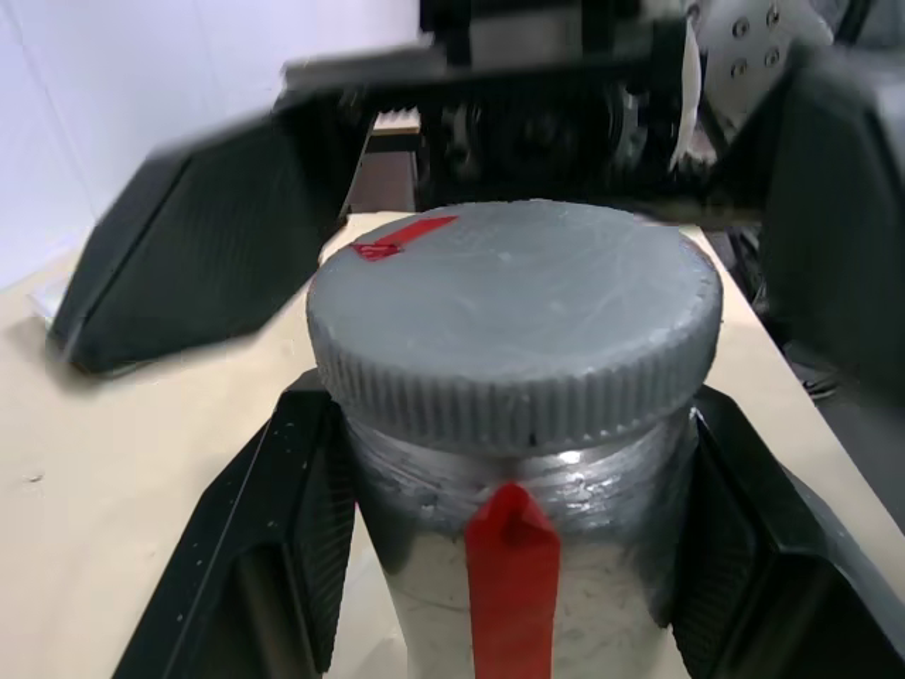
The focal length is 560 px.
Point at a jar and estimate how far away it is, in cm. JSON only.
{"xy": [516, 596], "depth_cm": 6.4}
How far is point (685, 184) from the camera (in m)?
0.108
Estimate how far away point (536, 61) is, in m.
0.096
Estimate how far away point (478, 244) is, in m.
0.073
